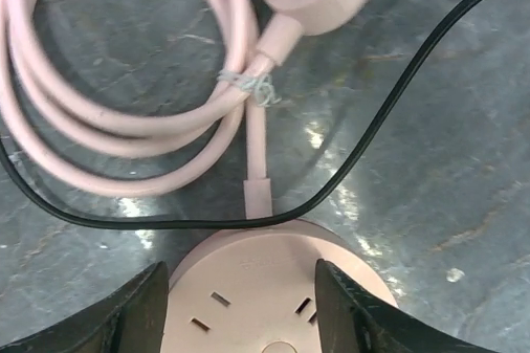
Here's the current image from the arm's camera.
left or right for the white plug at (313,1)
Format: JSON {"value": "right"}
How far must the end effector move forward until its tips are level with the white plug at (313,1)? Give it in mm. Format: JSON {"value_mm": 58}
